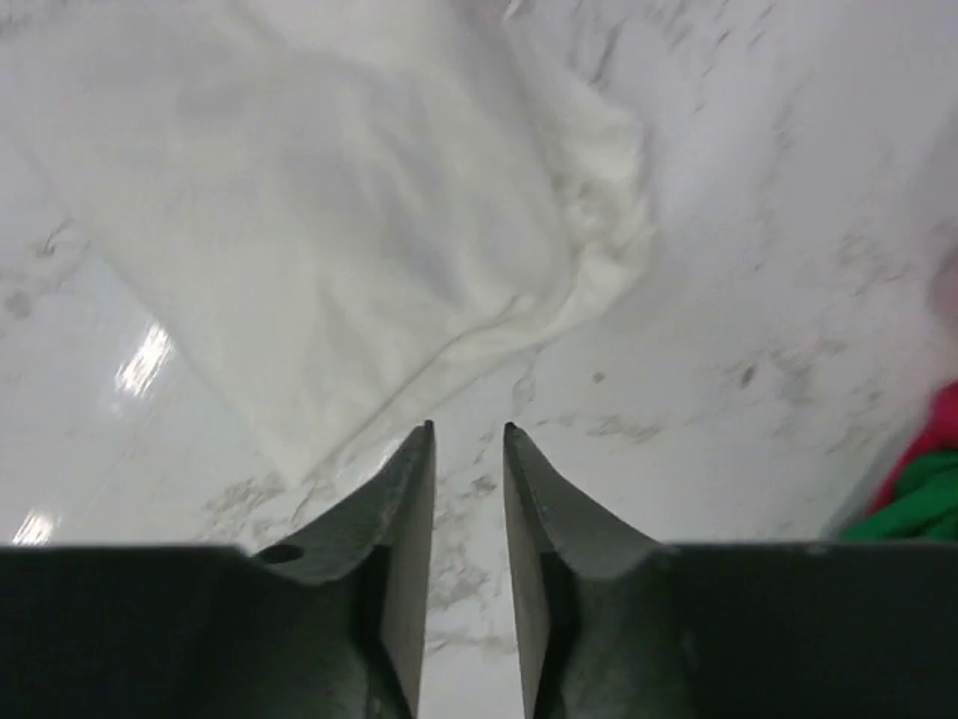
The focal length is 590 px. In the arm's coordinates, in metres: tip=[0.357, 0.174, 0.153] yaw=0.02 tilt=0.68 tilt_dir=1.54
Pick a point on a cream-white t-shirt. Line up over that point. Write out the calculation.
Cream-white t-shirt: at (345, 195)
Where the gripper would land: (459, 348)
Gap right in the image ~ -0.051 m
Gap up in the image ~ 0.073 m
Image right, in the arm's axes = (cos(yaw), sin(yaw)) = (cos(0.02), sin(0.02)) = (1.000, 0.020)
Image up, in the arm's axes = (-sin(yaw), cos(yaw)) = (-0.020, 1.000)
Move = gap right * image right + gap up * image up = -0.051 * (1.000, 0.020) + 0.073 * (-0.020, 1.000) = (-0.052, 0.072) m
Goal = tip + move = (0.357, 0.174) + (-0.052, 0.072) = (0.305, 0.246) m
Distance to move = sqrt((-0.052)**2 + 0.072**2) = 0.089 m
Already lined up (within 0.02 m)? 0.089 >= 0.02, so no
